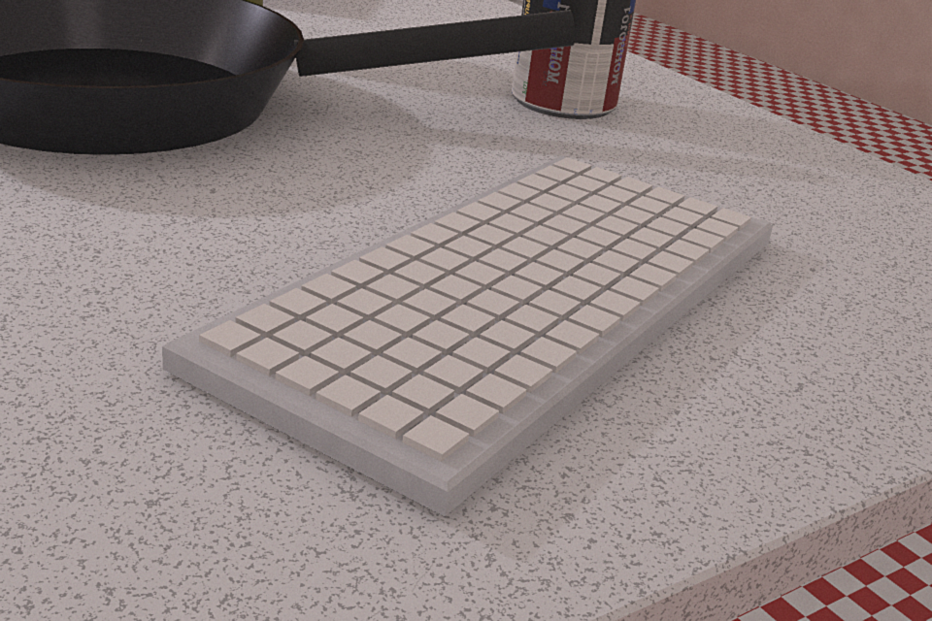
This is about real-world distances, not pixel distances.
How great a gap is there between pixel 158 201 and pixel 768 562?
0.344 metres

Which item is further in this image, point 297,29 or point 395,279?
point 297,29

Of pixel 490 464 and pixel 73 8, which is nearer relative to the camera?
pixel 490 464

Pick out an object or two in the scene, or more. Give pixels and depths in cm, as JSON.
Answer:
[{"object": "keyboard", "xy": [470, 325], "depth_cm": 44.2}]

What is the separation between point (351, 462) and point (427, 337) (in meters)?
0.073

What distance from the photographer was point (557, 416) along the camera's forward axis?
0.414m

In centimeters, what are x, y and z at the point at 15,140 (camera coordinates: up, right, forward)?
(9.1, -24.0, 59.2)

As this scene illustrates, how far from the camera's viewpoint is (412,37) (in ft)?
2.224

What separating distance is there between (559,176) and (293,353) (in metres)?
0.240

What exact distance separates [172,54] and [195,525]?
493 mm

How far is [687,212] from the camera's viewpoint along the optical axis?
0.574 m

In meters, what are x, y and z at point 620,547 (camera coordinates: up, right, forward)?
(-0.077, 0.050, 0.358)

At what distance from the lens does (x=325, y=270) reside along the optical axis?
0.478 m

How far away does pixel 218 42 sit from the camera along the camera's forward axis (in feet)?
2.461

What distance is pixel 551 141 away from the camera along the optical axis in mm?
701

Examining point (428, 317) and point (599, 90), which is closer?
point (428, 317)

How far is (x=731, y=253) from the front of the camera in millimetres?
541

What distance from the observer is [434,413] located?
38.9cm
